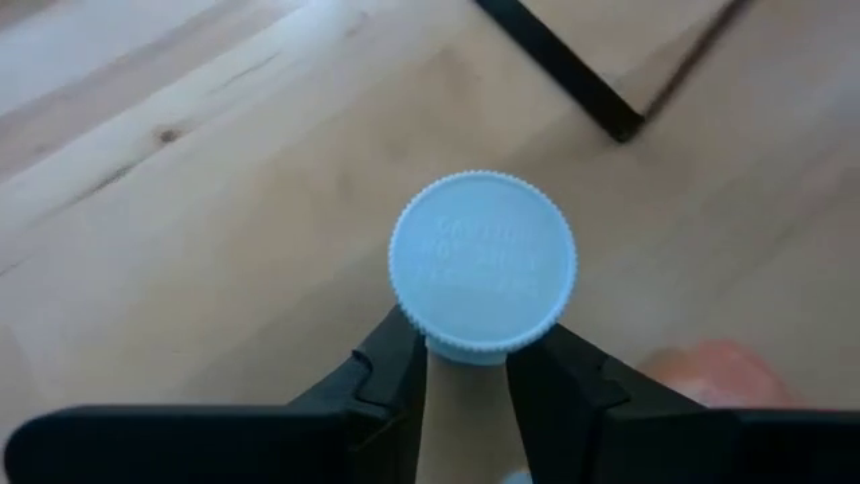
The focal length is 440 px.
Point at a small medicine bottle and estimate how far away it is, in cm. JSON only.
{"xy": [480, 264], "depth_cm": 6.7}
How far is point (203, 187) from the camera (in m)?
0.13
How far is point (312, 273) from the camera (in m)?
0.12
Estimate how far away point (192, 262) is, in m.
0.13
